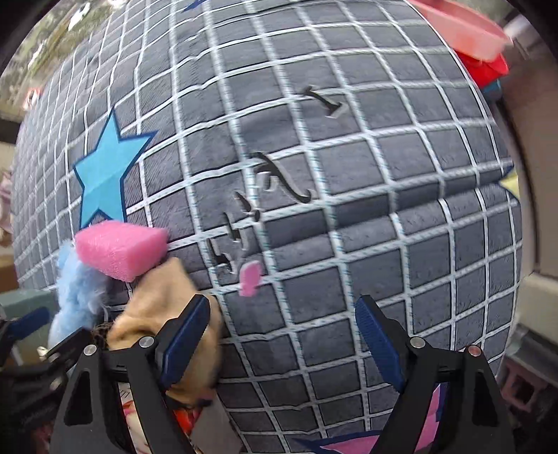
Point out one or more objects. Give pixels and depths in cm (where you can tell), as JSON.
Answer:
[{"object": "pink sponge", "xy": [120, 248]}, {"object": "small pink scrap", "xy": [250, 277], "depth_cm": 13.9}, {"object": "beige cloth", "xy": [162, 300]}, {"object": "pink basin", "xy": [463, 24]}]

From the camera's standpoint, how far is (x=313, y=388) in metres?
0.14

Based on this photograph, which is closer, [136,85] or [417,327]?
[417,327]

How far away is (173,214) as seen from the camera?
0.471 feet

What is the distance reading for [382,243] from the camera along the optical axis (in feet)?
0.42

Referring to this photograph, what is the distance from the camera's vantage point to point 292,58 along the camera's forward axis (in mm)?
133

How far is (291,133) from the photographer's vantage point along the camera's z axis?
13.5 cm

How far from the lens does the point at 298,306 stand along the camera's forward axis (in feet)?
0.45

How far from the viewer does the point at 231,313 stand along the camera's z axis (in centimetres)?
14.1

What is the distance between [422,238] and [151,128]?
0.22m

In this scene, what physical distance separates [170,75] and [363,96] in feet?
0.54

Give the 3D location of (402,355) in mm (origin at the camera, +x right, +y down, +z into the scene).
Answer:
(44, 44, 58)

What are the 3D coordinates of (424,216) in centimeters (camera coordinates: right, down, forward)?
(9.9, -0.9, 12.5)

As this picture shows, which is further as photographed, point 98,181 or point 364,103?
point 98,181

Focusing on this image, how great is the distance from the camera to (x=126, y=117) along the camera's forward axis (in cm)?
15.0

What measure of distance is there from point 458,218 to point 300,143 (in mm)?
127

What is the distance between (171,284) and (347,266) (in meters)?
0.12

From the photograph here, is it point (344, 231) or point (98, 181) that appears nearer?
point (344, 231)
